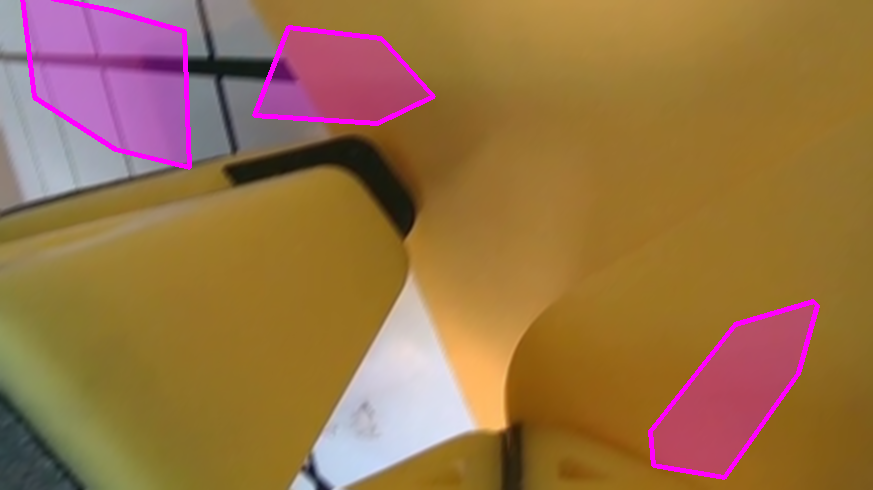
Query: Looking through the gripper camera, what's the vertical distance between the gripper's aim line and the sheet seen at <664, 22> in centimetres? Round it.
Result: It's 5cm up.
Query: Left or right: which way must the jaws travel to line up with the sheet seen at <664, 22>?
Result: I'd say right.
